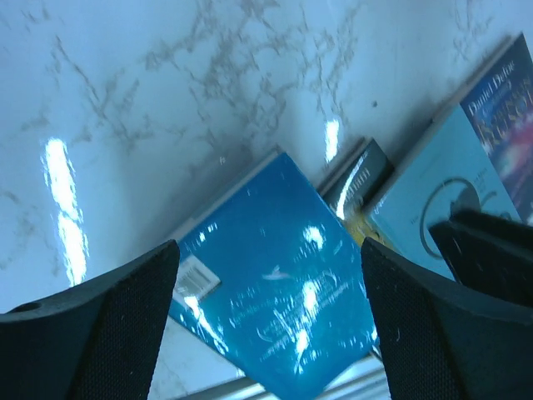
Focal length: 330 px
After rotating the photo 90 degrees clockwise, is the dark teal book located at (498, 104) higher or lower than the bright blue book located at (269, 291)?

lower

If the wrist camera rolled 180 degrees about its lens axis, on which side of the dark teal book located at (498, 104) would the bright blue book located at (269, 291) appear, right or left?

right

